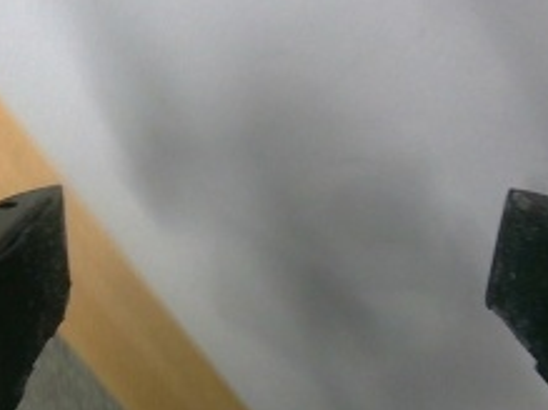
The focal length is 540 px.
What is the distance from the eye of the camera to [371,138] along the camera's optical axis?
0.125m

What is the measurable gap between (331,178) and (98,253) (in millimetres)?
64

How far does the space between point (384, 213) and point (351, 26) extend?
0.044m

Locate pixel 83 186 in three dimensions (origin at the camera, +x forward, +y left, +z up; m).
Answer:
(0.135, 0.049, 0.005)

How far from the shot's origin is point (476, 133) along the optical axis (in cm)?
12.3

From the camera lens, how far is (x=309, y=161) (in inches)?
5.04

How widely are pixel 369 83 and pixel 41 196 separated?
0.073m

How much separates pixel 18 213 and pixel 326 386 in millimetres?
100

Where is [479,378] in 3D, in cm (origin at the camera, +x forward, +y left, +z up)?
(14.6, -5.3, -4.5)

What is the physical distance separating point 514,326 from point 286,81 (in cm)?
6.6

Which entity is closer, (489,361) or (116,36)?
(116,36)

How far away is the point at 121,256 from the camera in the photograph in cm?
14.1

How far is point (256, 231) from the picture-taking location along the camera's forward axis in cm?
13.5

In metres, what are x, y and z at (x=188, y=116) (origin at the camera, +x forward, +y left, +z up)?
(0.126, 0.020, 0.021)

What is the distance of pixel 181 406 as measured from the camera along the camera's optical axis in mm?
157

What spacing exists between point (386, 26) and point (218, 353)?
3.70 inches

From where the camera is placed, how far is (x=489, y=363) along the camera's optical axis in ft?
0.473

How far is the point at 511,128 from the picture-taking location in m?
0.123

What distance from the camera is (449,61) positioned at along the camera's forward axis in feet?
0.388

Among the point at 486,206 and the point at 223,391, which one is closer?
the point at 486,206

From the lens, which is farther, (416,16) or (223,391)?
(223,391)
